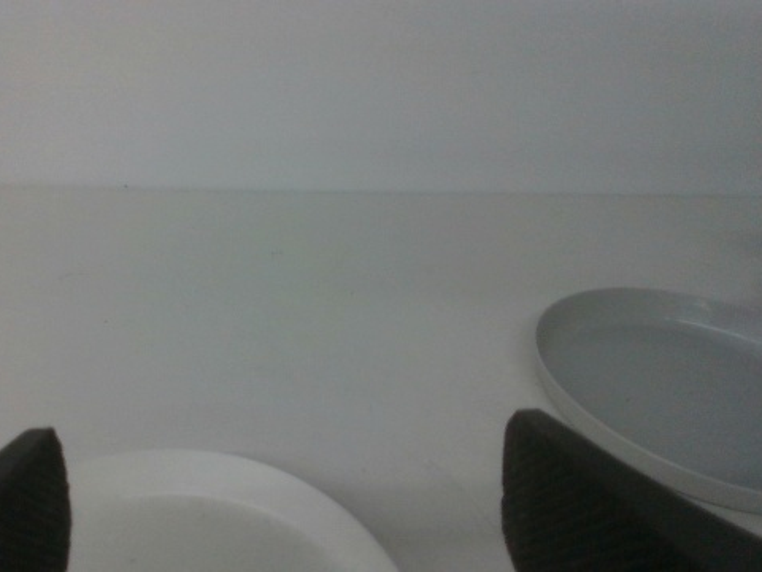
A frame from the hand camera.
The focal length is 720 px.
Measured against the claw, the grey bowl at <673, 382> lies right.
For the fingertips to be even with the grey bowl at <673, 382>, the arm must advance 0.260 metres.
